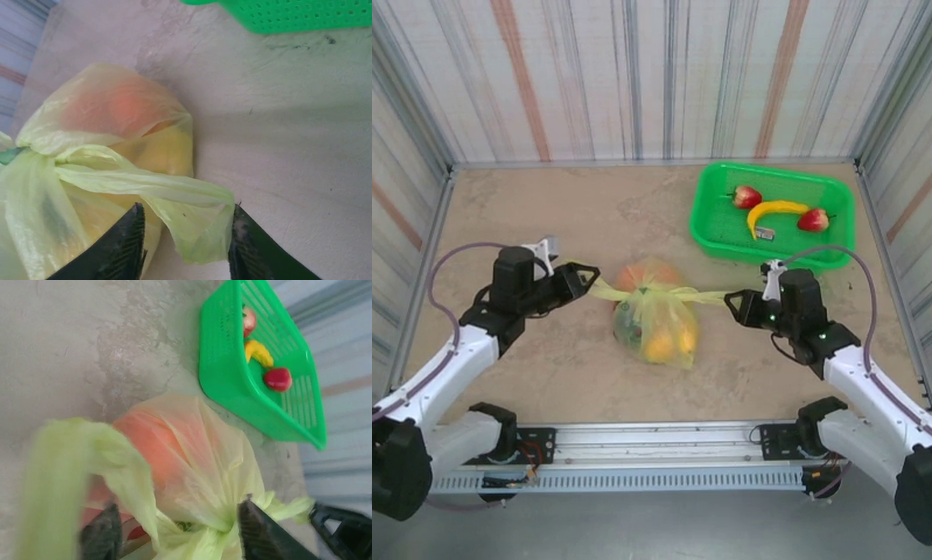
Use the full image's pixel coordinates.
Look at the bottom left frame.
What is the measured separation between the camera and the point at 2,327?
209mm

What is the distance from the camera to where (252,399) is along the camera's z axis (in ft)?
1.17

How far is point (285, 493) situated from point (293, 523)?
6.9cm

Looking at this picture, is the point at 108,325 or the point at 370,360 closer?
the point at 108,325

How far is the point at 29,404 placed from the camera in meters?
0.21

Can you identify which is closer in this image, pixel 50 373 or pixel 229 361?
pixel 50 373

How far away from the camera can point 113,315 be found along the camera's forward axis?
30.6 cm

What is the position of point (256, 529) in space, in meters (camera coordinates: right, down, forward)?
(0.023, 0.036, 0.084)

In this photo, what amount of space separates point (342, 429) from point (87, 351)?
701 millimetres

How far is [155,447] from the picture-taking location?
190mm

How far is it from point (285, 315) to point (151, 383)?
366 millimetres

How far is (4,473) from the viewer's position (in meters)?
0.19

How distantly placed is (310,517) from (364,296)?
68.9 centimetres

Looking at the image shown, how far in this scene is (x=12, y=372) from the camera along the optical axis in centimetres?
20.6

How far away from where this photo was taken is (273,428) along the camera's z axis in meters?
0.49

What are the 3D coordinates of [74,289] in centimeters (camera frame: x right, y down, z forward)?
(-12.0, -14.0, 27.2)

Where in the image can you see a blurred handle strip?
(53, 486)

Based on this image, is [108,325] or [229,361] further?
[229,361]
